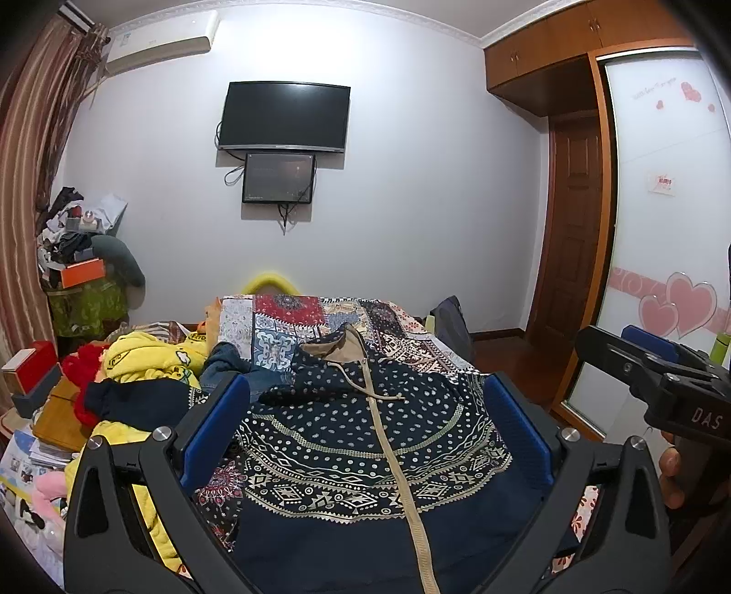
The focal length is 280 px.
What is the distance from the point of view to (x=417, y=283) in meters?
1.89

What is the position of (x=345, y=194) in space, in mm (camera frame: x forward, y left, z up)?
(1586, 122, 598)

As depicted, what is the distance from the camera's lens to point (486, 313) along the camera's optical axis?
2167mm

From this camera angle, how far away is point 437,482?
0.31m

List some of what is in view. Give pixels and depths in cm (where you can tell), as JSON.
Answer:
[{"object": "wooden wardrobe", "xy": [543, 60]}, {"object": "bed", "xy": [411, 338], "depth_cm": 93.5}, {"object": "air conditioner", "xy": [160, 44]}, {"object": "yellow garment", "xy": [151, 357], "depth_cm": 47.8}, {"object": "navy patterned hoodie", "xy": [360, 438], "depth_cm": 43.2}, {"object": "brown door", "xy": [570, 228], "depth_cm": 172.0}]

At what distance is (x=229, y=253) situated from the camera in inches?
58.72

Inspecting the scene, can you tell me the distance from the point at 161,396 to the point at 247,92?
157.2 centimetres

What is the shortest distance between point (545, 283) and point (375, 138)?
1.77 m

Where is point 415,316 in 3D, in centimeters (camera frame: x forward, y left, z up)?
(196.9, -35.5, -15.5)

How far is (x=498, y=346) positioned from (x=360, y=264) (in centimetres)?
134.3

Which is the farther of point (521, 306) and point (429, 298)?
point (521, 306)

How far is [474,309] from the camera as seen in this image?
6.922 ft

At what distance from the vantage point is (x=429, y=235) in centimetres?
181.5

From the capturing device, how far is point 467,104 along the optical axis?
1.60 m

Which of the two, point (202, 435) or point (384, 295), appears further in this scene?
point (384, 295)

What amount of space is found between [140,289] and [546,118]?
3437mm

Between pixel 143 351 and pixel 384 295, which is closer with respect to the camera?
pixel 143 351

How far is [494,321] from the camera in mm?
2227
